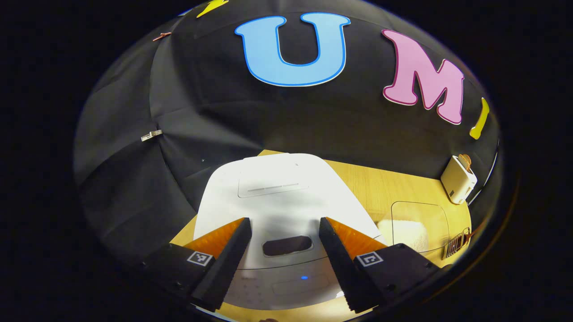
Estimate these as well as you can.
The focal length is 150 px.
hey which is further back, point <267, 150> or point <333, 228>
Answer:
point <267, 150>
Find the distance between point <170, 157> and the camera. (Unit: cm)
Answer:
52.6
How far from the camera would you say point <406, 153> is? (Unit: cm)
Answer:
39.8
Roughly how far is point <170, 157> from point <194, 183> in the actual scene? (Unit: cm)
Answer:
20.9
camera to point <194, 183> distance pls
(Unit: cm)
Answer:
65.0
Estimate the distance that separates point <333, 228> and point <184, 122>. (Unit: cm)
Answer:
69.8
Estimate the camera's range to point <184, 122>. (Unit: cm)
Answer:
50.6
